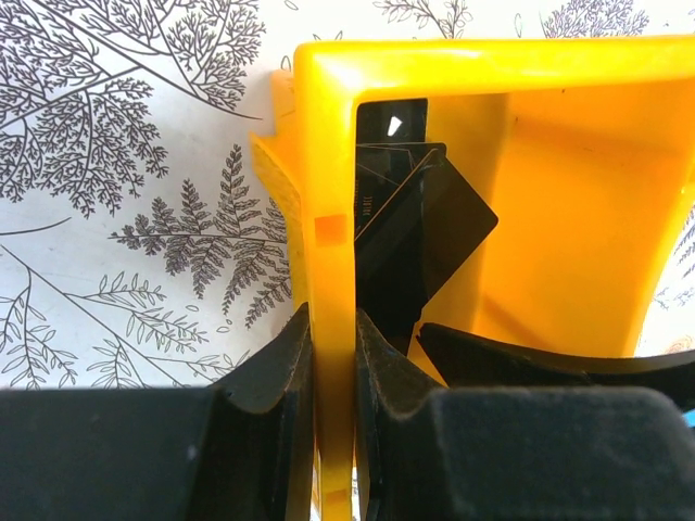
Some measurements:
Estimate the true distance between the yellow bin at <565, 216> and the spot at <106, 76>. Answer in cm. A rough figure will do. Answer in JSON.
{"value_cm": 17}

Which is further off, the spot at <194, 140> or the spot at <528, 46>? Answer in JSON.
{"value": "spot at <194, 140>"}

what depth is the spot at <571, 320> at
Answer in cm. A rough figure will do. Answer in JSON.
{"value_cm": 17}

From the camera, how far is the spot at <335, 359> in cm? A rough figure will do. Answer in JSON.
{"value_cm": 10}

